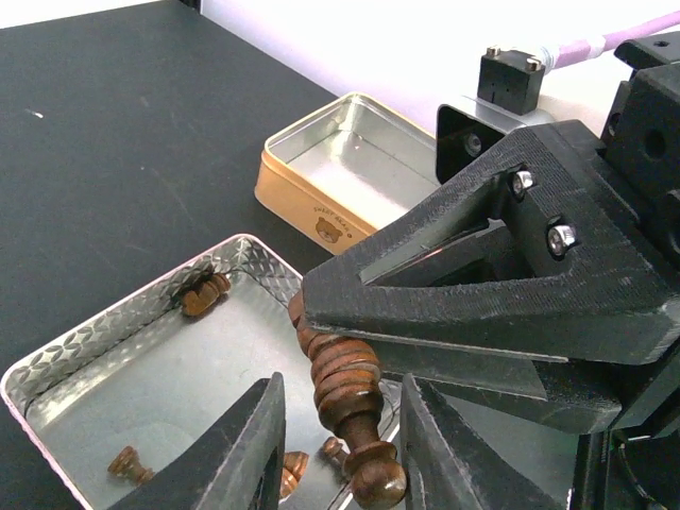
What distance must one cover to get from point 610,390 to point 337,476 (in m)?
0.206

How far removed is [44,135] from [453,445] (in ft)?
1.464

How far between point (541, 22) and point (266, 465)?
52.3 cm

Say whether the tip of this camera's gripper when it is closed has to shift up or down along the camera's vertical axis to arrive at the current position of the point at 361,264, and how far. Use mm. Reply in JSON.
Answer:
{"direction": "up", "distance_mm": 32}

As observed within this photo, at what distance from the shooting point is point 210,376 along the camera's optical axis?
28.1 cm

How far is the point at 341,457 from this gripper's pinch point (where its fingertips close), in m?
0.190

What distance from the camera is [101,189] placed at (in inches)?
13.99

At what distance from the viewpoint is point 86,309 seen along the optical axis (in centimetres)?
28.6

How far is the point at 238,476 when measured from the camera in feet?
0.198

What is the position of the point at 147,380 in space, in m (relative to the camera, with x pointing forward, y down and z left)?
(0.267, 0.079, 0.126)

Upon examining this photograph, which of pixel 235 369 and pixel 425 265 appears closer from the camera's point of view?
pixel 425 265

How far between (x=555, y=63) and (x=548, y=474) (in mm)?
292

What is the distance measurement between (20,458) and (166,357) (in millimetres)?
90

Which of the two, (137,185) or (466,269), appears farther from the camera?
(137,185)

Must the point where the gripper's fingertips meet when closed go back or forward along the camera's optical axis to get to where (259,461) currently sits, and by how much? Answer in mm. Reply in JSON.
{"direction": "back", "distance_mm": 22}

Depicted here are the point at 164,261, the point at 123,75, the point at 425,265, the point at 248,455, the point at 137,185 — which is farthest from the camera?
the point at 123,75

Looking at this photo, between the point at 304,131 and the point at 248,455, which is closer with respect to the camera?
the point at 248,455

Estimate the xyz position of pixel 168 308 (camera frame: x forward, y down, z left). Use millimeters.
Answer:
(296, 36, 124)

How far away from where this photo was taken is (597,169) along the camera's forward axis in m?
0.101

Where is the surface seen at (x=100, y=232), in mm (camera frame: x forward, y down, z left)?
(328, -21, 192)

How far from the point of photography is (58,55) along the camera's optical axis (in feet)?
1.489

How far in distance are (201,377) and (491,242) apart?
220mm

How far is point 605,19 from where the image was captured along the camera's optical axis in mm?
418

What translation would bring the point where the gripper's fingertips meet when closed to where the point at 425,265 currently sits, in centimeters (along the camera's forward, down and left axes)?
(3.5, -3.1, -2.6)

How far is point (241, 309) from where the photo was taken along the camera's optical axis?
1.050ft

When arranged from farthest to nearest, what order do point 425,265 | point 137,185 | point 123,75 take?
1. point 123,75
2. point 137,185
3. point 425,265

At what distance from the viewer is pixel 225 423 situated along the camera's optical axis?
0.225 feet
